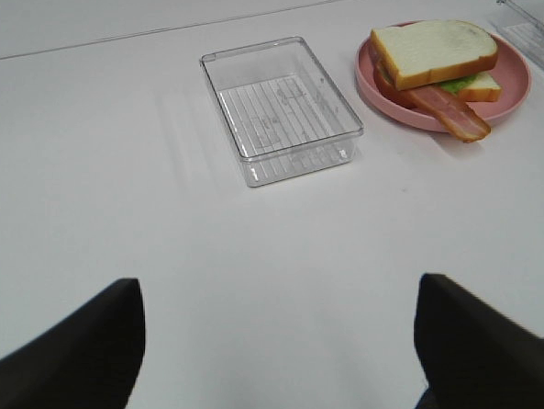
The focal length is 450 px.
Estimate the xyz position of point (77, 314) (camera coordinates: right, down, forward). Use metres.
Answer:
(-0.041, 0.023, 0.097)

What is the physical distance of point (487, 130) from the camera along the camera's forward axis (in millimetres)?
472

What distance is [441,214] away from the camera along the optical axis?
450 millimetres

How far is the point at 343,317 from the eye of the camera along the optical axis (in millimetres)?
383

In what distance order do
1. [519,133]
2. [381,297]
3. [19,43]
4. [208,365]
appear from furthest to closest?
[19,43] > [519,133] > [381,297] > [208,365]

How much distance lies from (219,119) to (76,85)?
203 millimetres

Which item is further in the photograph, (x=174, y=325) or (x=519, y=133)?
(x=519, y=133)

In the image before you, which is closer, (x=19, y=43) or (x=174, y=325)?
(x=174, y=325)

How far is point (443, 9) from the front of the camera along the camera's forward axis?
0.700 meters

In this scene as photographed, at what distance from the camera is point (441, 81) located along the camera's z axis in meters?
0.522

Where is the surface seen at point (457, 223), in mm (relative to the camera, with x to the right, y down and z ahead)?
(181, 19, 442)

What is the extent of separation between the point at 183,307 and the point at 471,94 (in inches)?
16.16

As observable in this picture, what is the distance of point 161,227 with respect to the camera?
17.61 inches

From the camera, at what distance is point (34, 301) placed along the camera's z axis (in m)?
0.401

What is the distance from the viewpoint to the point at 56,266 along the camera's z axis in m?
0.422

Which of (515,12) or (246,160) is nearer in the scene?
(246,160)

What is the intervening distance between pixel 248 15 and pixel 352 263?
18.33 inches

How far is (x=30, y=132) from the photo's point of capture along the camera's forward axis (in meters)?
0.538

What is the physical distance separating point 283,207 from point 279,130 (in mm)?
116

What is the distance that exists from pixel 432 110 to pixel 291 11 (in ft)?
1.073

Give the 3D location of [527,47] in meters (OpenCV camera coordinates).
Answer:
(0.350, -0.216, 0.616)

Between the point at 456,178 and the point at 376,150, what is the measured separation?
89mm

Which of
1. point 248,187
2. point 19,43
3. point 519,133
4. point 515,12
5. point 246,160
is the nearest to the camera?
point 246,160
